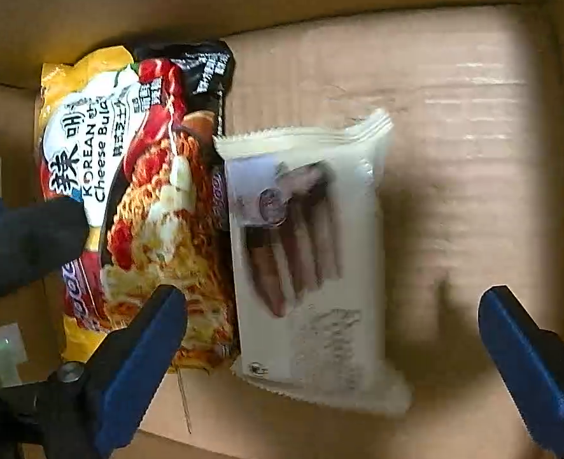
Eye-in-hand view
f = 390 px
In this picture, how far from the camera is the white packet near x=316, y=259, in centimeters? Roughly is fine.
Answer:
The camera is 14 cm from the white packet near x=316, y=259.
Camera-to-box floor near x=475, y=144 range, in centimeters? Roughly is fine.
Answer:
Around 14 cm.
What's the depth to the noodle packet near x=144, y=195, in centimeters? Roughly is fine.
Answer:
About 16 cm.
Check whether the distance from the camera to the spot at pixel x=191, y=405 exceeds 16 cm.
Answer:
yep
